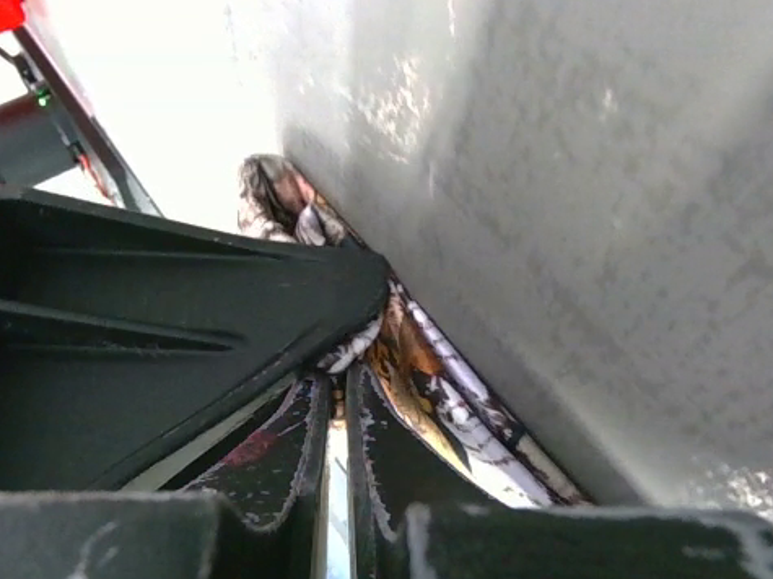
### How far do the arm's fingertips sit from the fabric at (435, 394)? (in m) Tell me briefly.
About 0.027 m.

